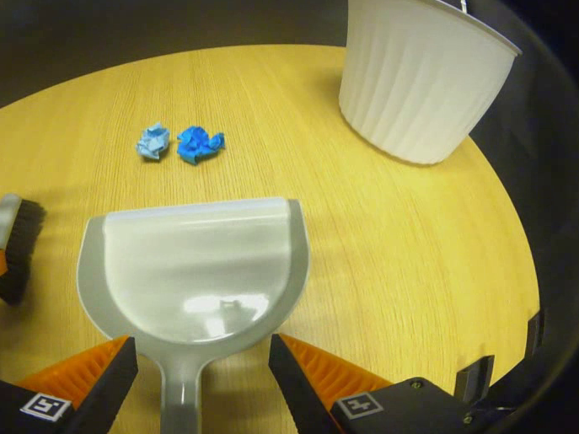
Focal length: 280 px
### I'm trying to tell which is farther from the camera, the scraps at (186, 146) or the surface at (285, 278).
the scraps at (186, 146)

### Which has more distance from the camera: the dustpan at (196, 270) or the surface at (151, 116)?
the surface at (151, 116)

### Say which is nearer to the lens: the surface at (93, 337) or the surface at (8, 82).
the surface at (93, 337)

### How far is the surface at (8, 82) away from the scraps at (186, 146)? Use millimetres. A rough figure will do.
about 411 mm

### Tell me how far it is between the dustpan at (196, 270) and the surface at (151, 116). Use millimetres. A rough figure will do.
about 208 mm

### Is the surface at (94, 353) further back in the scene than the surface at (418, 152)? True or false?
false

